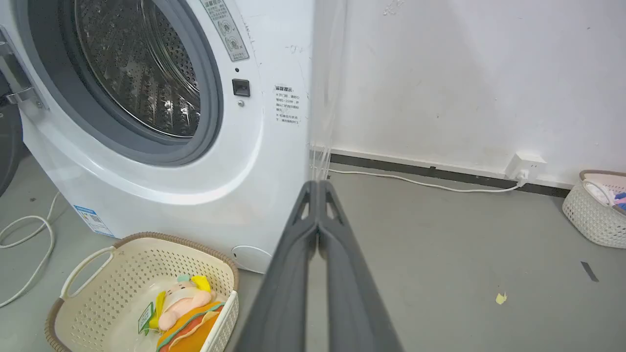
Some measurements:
How far does the white wall socket located at (x=525, y=164) lie from the point of view of this shot in centimeters? Use a full sentence.
The picture puts the white wall socket located at (x=525, y=164) at a depth of 77.8 centimeters.
How far away from the viewer does the spot at pixel (x=476, y=302) sit in centimeters? Use a full sentence.
Measured from the camera, the spot at pixel (x=476, y=302) is 61.9 centimeters away.
How far is the spot at pixel (x=130, y=309) from me, looking through this camera in centimeters? Use a full sentence.
Seen from the camera, the spot at pixel (x=130, y=309) lies at a depth of 54.7 centimeters.
Camera distance of the spot at pixel (x=122, y=183) in centimeters? Use a full sentence.
Measured from the camera, the spot at pixel (x=122, y=183) is 50.3 centimeters away.
Tell me the distance between the white wall socket located at (x=525, y=164) and the spot at pixel (x=476, y=302). Report lengths in centimeters. Use a full sentence.
The distance of the white wall socket located at (x=525, y=164) from the spot at pixel (x=476, y=302) is about 49.7 centimeters.
Please tell me the depth of the spot at pixel (x=126, y=286) as seen from the camera. Report lengths in centimeters. Use a full sentence.
Looking through the camera, the spot at pixel (x=126, y=286) is about 53.9 centimeters away.
